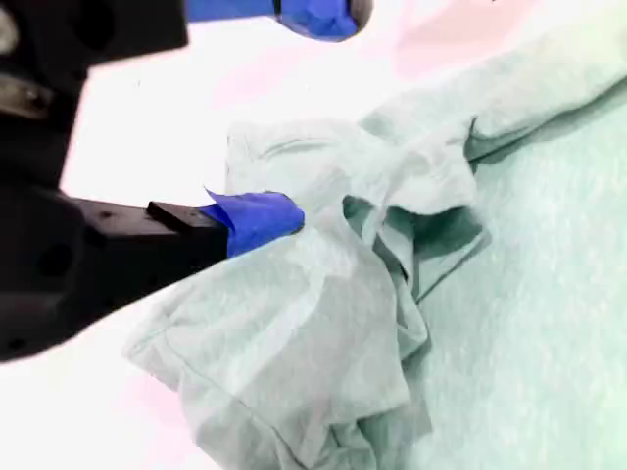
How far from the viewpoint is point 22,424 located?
26.6 centimetres

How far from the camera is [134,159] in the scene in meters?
0.302

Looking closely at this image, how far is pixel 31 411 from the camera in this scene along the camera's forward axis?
264 mm

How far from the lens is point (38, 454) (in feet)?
0.793

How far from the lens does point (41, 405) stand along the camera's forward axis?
0.258m

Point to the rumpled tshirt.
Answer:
(313, 324)

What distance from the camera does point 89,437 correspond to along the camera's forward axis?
0.215 meters
